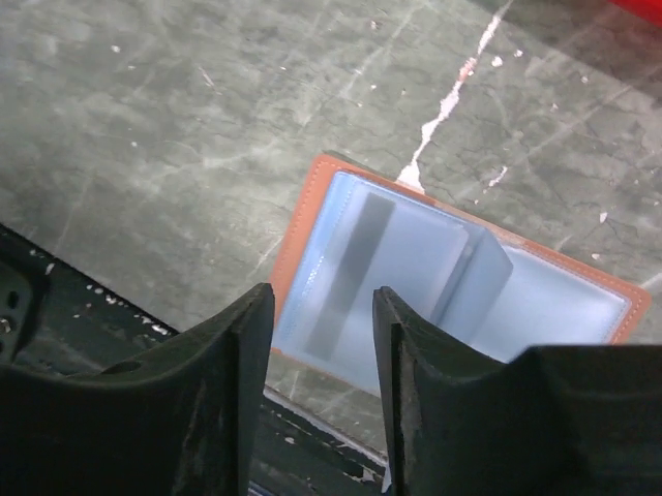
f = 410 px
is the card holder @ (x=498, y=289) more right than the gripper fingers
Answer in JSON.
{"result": true}

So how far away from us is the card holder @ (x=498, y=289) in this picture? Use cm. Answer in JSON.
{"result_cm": 18.4}

